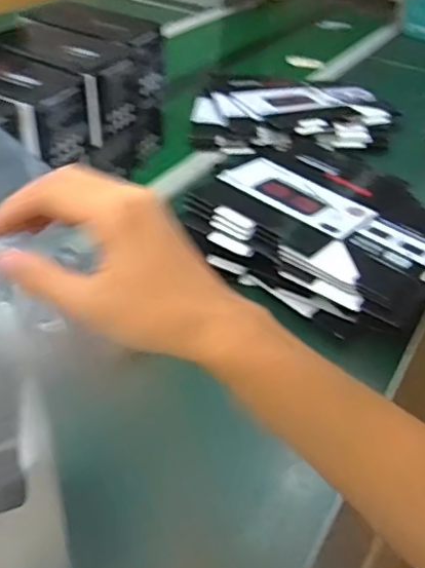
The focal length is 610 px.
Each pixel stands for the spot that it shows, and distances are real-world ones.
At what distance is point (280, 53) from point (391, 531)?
6.074 ft

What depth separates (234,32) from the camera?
1956 millimetres

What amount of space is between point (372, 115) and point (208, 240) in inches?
21.47

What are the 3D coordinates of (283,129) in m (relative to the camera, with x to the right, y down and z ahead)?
(0.127, -0.274, 1.039)

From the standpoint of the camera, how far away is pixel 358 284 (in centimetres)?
65.1

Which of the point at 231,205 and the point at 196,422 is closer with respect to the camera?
the point at 196,422

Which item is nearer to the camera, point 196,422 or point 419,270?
point 196,422

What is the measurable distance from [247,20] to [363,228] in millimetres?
1443

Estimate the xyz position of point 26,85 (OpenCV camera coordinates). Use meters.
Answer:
(-0.224, -0.242, 0.728)

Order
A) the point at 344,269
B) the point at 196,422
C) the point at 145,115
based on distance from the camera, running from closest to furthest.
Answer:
the point at 196,422
the point at 344,269
the point at 145,115

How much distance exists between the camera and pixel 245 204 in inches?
30.49

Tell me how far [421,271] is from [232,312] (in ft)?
1.416

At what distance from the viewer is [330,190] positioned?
0.826 meters

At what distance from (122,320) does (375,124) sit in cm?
90.0

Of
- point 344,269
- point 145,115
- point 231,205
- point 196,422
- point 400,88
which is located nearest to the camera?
point 196,422

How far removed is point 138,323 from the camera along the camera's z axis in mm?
323

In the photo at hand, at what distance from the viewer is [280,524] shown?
531 mm

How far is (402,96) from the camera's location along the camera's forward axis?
142.9 centimetres

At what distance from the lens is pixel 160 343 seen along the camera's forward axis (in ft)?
1.076

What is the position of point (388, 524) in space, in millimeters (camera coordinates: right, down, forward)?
(106, 141, 371)

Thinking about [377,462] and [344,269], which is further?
[344,269]

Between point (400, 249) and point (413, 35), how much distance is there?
1226mm

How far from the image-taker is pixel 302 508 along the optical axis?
1.744 ft
